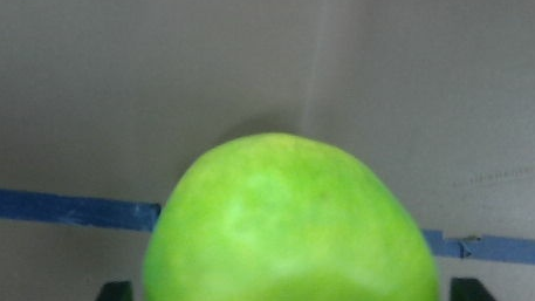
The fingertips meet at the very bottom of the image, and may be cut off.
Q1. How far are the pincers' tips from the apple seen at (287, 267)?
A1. 2.5 cm

